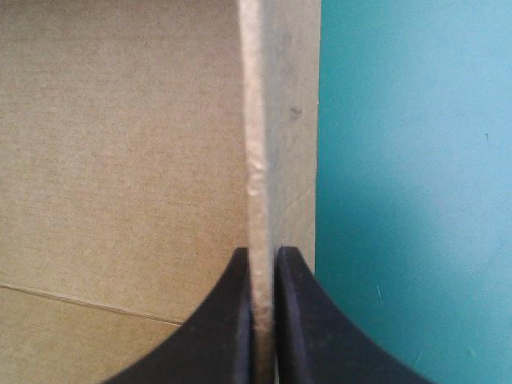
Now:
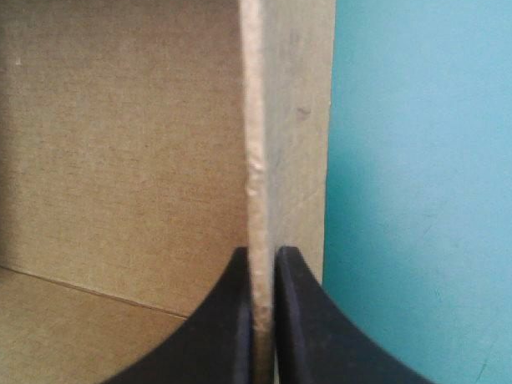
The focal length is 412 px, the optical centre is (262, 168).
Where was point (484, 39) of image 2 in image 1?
[423, 74]
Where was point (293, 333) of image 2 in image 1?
on the gripper
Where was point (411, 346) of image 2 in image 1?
hidden
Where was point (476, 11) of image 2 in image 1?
[417, 50]
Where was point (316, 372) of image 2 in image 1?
on the gripper
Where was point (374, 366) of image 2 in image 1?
on the gripper
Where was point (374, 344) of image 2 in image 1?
on the gripper
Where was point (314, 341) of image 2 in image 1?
on the gripper
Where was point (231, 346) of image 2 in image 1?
on the gripper
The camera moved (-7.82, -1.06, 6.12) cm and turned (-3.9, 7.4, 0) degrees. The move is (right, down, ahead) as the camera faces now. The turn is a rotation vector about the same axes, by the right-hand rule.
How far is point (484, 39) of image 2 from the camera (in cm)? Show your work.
In image 1: (423, 74)
Lens distortion: small
Corrected for the turn = (423, 74) rotated by (3.9, -7.4, 0) degrees = (367, 48)
Disparity in x = 367 − 484 = -117 px
Pixels from centre = 367 − 262 = 105 px
Depth = (focal length × move right − pixels from centre × move ahead) ÷ disparity = (412 × (-7.82) − 105 × 6.12) ÷ (-117) = (-3221.84 − 642.6) ÷ (-117) = -3864.44 ÷ (-117) = 33.0 cm
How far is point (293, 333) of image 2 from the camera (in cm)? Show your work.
In image 1: it moves with the camera, so can't triangulate
Depth by eye ≈ 7.7 cm
